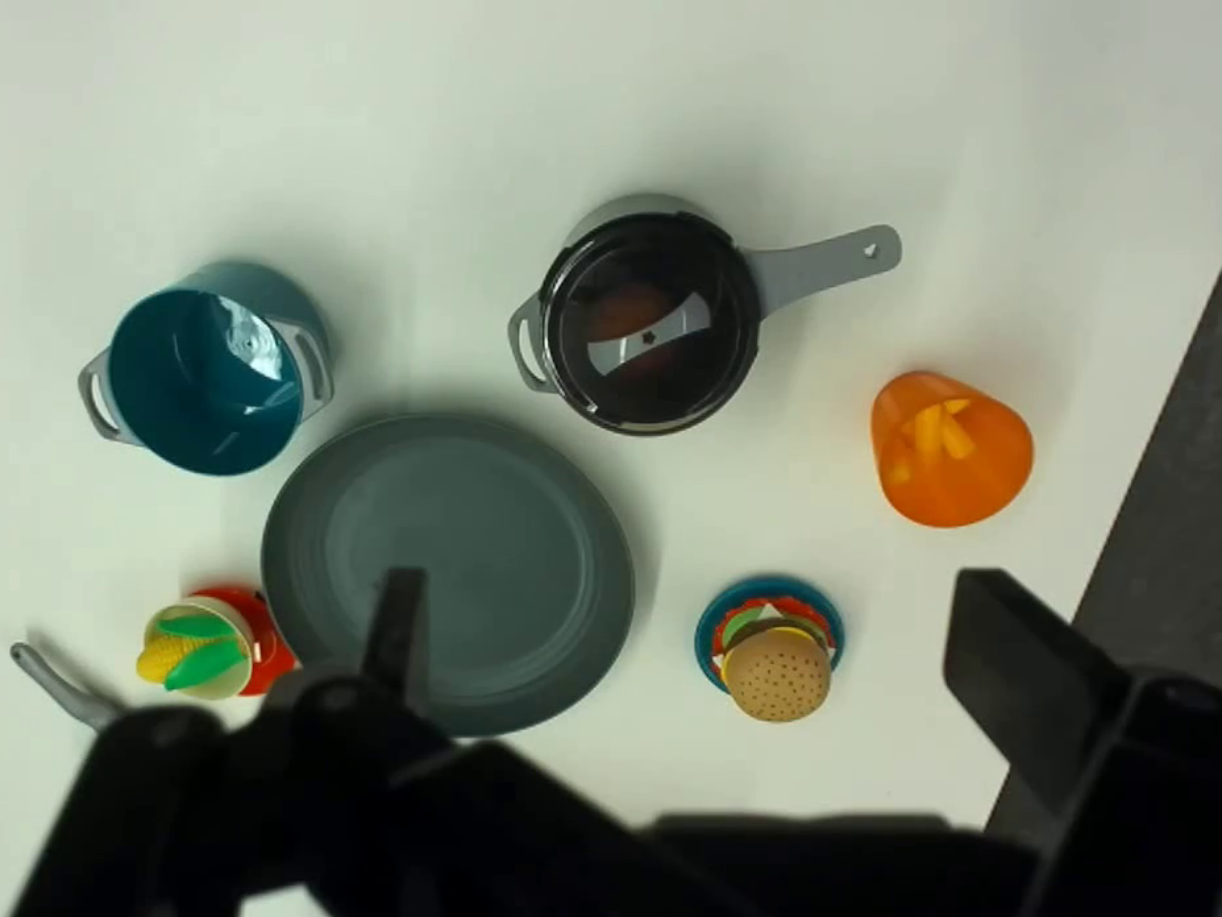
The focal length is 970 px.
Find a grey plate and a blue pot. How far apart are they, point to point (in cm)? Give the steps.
Grey plate: at (437, 492), depth ≈ 64.7 cm
Blue pot: at (210, 373), depth ≈ 63.4 cm
Difference in the image plane ≈ 16.8 cm
Depth difference = 64.7 − 63.4 = 1.3 cm
Distance = √(difference in the image plane² + depth difference²) = √(16.8² + 1.3²) = 16.9 cm
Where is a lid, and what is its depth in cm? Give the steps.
Location: (648, 294)
Edges: (643, 213), (661, 431)
Size in the image = √((661 − 643)² + (431 − 213)²) = 219 px
Physical size ≈ 11.4 cm
Distance = focal length × physical size ÷ size in the image = 970 × 11.4 ÷ 219 = 50.5 cm
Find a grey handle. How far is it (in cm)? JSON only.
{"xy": [801, 272], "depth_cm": 54.3}
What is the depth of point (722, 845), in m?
0.093
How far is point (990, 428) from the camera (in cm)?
52.5
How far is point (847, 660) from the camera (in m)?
0.676
